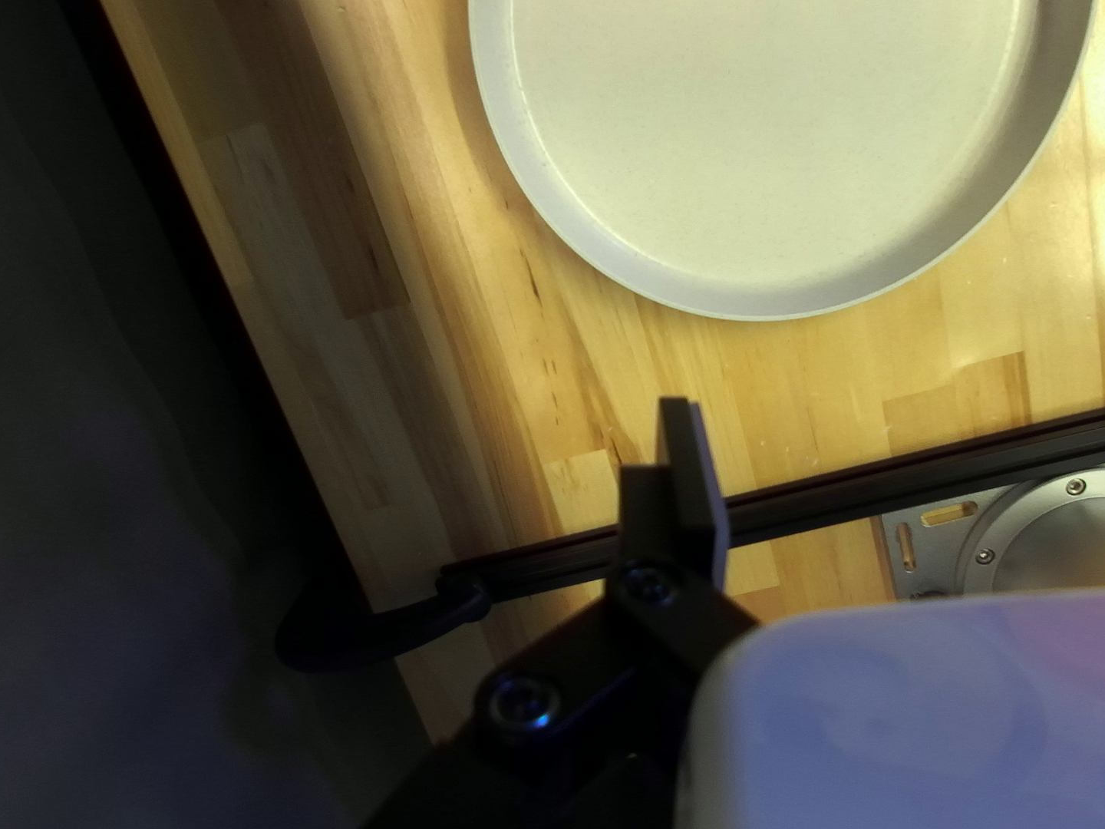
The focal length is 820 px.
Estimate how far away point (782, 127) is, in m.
0.359
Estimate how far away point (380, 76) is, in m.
0.360
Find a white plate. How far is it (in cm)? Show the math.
Position in the image: (765, 148)
Edges: (507, 159), (1031, 159)
Span in pixels = 1031 − 507 = 524 px
True span ≈ 22.4 cm
Depth = focal length × true span / span in pixels = 820 × 22.4 / 524 = 35.1 cm
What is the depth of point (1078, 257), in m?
0.378
